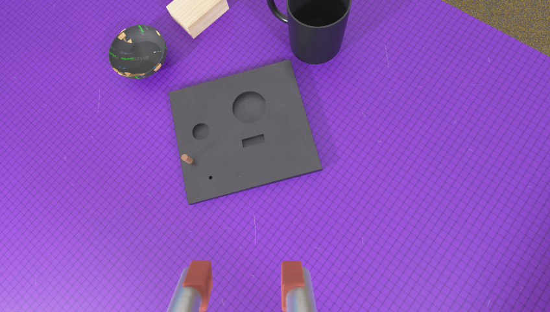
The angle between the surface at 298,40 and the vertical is 1 deg.
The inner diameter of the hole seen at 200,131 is 2.4 centimetres.
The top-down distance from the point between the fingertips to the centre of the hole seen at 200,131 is 18.6 centimetres.
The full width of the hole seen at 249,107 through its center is 4.8 centimetres.
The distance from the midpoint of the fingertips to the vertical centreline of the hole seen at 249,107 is 18.9 centimetres.
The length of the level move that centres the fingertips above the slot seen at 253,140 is 14.0 centimetres.
